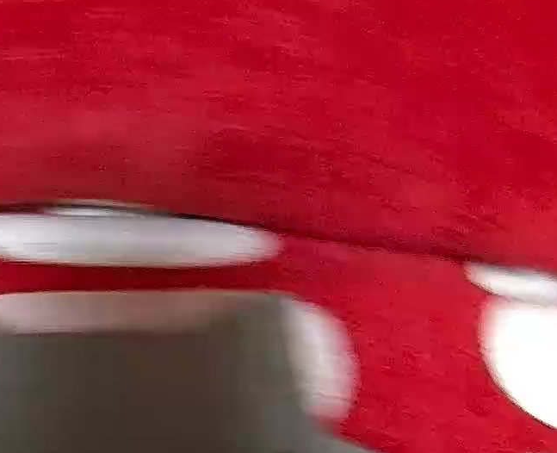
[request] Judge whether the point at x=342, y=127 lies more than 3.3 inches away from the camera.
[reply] Yes
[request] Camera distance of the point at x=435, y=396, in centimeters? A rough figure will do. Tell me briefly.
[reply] The z-distance from the camera to the point at x=435, y=396 is 15 centimeters.
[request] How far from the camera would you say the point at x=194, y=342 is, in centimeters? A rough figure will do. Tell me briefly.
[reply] The camera sees the point at x=194, y=342 at a depth of 13 centimeters.
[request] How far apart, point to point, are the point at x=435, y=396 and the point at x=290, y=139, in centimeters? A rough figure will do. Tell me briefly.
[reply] A string stretched from the point at x=435, y=396 to the point at x=290, y=139 would measure 8 centimeters.
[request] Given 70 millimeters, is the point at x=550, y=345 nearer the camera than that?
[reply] No
